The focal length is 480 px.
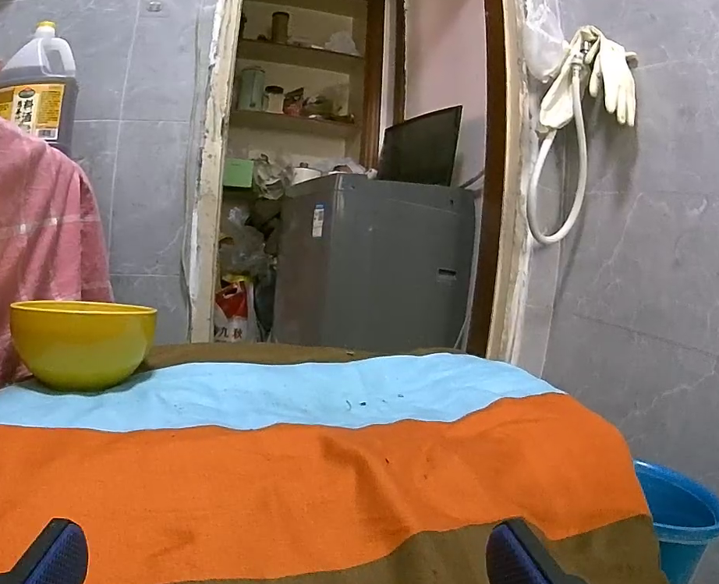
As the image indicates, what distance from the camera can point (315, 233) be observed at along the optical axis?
1404 millimetres

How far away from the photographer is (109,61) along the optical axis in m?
0.749

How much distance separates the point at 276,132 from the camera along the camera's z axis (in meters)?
2.184

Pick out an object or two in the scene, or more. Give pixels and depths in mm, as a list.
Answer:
- yellow bowl (83, 345): 323 mm
- striped cloth (279, 562): 172 mm

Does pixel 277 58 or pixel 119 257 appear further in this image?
pixel 277 58

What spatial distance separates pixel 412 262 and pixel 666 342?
785mm

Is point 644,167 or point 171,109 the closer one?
point 171,109

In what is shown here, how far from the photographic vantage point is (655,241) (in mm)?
855

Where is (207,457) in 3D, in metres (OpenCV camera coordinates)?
(-0.085, 0.092, 0.247)

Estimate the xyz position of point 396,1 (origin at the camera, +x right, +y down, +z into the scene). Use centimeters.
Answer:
(24.8, -150.5, 213.3)

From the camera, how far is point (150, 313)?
1.238 feet

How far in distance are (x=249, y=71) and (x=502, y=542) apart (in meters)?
2.332

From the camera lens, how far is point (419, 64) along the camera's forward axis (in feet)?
6.366

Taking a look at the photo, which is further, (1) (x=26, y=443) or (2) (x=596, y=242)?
(2) (x=596, y=242)

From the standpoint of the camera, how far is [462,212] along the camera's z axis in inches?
58.32

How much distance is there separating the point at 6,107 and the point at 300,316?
3.571 ft

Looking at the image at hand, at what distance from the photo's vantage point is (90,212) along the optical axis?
633 mm

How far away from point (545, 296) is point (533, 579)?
113.8cm
